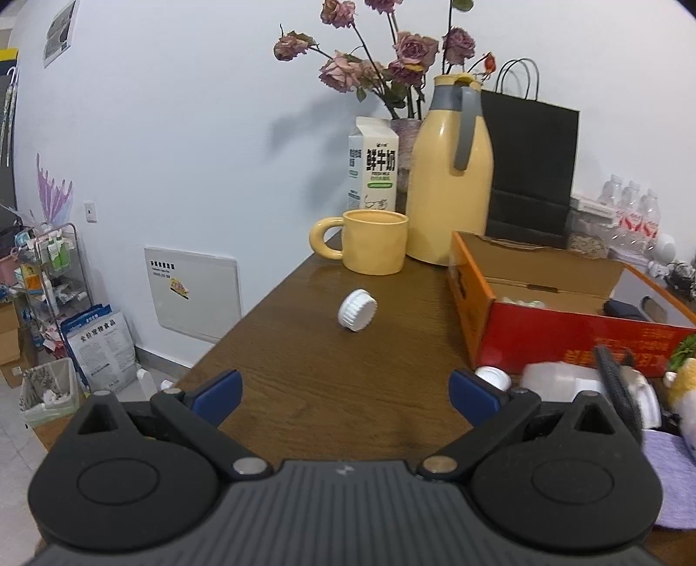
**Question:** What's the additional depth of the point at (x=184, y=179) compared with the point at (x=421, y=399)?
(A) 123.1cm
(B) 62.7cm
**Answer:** (B)

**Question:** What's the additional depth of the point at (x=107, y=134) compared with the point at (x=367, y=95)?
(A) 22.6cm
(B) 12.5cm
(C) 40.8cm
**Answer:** (A)

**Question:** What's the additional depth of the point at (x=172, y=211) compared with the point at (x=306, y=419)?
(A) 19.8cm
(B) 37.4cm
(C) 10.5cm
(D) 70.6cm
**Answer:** (D)

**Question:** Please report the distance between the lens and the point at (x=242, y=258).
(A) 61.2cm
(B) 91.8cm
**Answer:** (B)

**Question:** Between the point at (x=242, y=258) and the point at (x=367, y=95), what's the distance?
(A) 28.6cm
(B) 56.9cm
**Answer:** (B)

